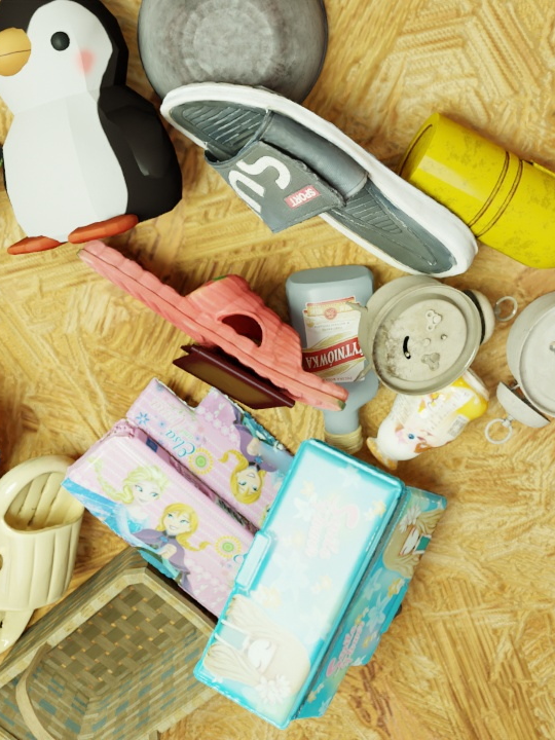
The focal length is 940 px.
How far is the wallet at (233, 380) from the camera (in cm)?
77.7
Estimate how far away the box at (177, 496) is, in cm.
82.9
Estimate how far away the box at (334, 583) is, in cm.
79.8
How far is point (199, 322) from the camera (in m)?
0.72
